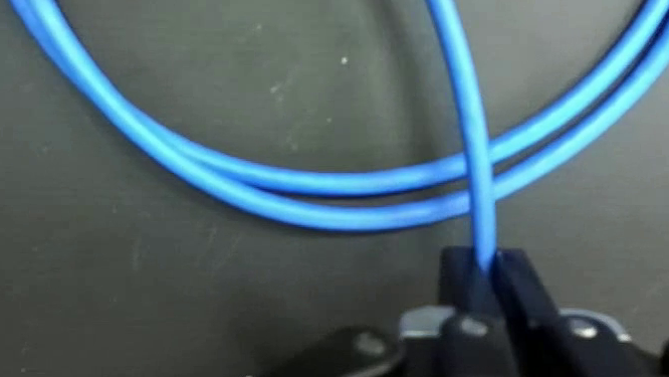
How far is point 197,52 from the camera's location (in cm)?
18.6

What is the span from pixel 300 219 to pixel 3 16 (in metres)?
0.09

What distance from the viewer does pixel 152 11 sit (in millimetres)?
184

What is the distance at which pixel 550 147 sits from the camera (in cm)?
18.5

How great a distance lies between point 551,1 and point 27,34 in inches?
5.13

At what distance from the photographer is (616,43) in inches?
7.33

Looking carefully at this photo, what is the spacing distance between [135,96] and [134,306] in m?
0.06

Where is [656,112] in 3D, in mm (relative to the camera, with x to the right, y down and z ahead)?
(84, -20, 191)

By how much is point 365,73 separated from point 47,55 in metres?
0.08

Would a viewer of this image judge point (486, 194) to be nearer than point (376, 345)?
No

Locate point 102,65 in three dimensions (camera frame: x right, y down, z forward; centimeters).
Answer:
(-5.7, -3.0, 18.6)

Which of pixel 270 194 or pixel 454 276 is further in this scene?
pixel 270 194

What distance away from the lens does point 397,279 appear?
195mm

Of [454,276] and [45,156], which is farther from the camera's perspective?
[45,156]

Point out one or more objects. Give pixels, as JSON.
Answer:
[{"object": "blue cable", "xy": [480, 173]}]

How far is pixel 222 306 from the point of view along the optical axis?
7.67 inches

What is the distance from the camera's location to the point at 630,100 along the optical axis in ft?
0.60

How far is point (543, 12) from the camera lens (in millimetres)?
187
